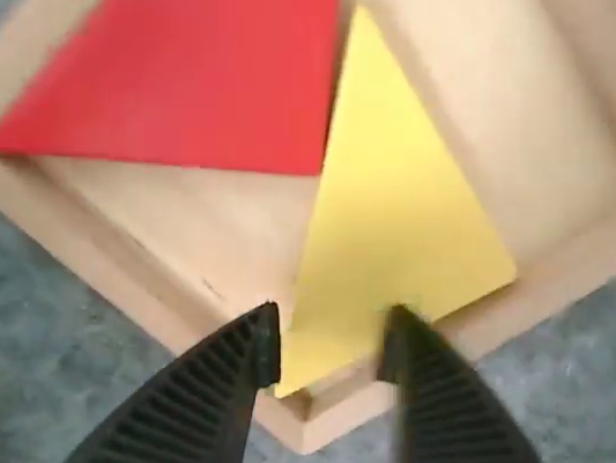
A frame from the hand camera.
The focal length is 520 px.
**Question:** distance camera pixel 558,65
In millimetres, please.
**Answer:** 116 mm

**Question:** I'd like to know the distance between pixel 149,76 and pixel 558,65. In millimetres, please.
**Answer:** 90 mm

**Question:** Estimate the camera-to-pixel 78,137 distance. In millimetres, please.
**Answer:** 121 mm

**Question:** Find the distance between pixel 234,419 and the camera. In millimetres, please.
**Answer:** 96 mm

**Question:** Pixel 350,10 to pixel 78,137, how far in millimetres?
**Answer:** 67 mm

